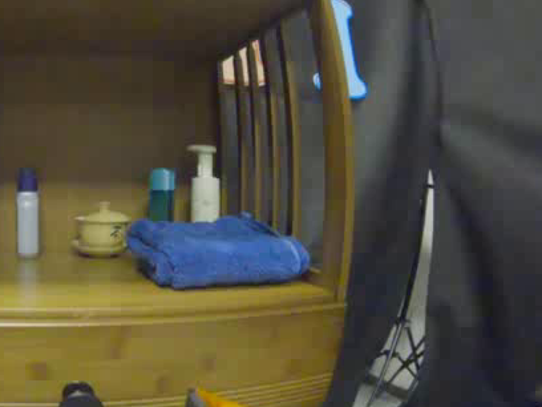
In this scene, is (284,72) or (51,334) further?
(284,72)

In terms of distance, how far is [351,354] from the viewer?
114.3 centimetres

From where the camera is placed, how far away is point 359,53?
1.042 metres

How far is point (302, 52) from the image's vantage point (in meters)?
0.940

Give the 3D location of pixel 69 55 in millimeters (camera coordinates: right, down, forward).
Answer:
(-302, -287, 619)

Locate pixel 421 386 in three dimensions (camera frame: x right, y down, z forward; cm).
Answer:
(55.5, 61.7, 124.5)

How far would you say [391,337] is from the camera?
1.359 m

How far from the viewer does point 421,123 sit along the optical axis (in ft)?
3.798

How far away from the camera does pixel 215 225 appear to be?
575 mm

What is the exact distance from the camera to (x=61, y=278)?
1.390 feet

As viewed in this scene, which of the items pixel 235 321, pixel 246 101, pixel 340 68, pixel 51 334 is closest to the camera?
pixel 51 334

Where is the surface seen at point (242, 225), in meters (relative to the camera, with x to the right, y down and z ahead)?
(-0.038, 0.033, 0.579)

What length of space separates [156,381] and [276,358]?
124 mm

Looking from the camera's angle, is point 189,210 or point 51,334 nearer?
point 51,334

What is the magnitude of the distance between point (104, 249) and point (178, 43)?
0.379 meters

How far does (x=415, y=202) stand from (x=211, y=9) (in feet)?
2.724

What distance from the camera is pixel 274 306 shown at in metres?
0.412

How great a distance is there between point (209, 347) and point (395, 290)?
0.902 metres

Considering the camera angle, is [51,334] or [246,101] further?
[246,101]

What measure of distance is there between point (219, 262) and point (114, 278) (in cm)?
12.0

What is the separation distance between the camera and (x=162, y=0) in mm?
471

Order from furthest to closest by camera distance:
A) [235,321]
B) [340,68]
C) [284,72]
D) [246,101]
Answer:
[246,101] > [284,72] > [340,68] > [235,321]

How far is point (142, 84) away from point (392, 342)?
44.85 inches
